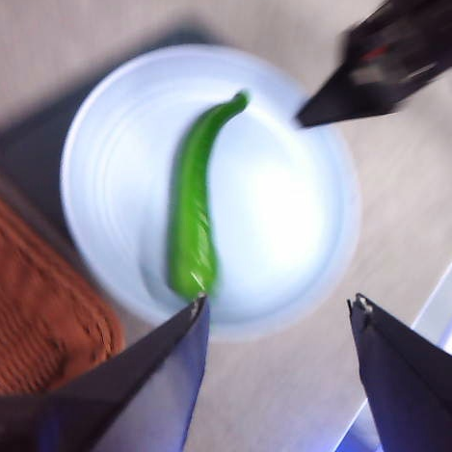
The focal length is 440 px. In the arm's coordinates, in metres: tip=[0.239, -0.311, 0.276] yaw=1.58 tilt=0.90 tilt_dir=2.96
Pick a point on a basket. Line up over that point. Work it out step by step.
Basket: at (39, 327)
Going straight down, the gripper lands at: (207, 412)
Gap right in the picture ≈ -0.134 m
Gap up in the picture ≈ 0.054 m
Picture right, in the arm's axes = (cos(yaw), sin(yaw)) = (cos(1.58), sin(1.58)) = (-0.009, 1.000)
Picture up, in the arm's axes = (-sin(yaw), cos(yaw)) = (-1.000, -0.009)
Move = gap right · picture right + gap up · picture up = -0.134 · (-0.009, 1.000) + 0.054 · (-1.000, -0.009) = (-0.053, -0.134) m
New position = tip + move = (0.239, -0.311) + (-0.053, -0.134) = (0.186, -0.445) m
Length of the move = √((-0.053)² + (-0.134)²) = 0.144 m
Lined up to begin with (within 0.02 m)? 0.144 ≥ 0.02, so no
